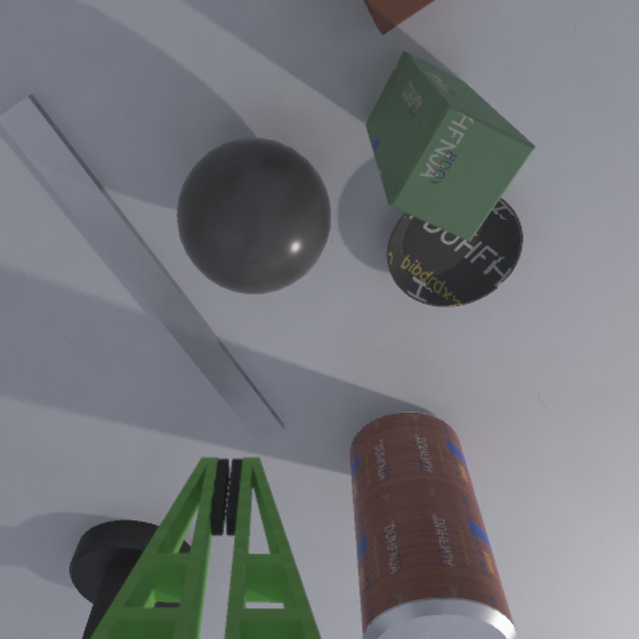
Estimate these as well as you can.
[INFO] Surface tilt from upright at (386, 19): 89°
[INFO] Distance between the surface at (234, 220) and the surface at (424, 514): 0.17 m
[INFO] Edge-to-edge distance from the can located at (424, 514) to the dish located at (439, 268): 0.08 m
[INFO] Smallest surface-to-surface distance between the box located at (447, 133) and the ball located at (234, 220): 0.02 m
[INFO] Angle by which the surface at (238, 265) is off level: 13°
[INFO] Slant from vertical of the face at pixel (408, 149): 0°
